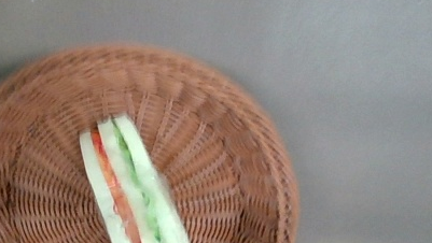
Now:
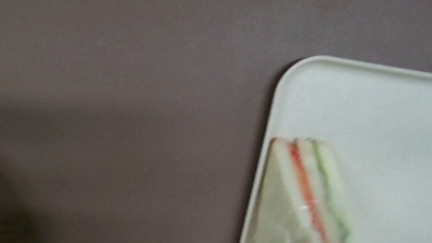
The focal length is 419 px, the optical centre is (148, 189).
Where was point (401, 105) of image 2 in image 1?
out of view
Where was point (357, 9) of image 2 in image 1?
out of view
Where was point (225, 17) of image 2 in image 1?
out of view
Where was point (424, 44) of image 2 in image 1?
out of view
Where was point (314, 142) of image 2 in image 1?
out of view
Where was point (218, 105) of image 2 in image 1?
out of view
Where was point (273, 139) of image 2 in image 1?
out of view
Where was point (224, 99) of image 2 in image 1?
out of view
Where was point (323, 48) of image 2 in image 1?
out of view
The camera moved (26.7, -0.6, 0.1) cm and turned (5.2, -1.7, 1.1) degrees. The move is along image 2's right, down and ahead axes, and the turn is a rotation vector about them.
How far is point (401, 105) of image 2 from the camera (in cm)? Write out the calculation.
In image 1: out of view, so can't triangulate
Depth ~ 34.0 cm
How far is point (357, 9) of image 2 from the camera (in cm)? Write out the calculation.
In image 1: out of view, so can't triangulate
Depth ~ 32.3 cm
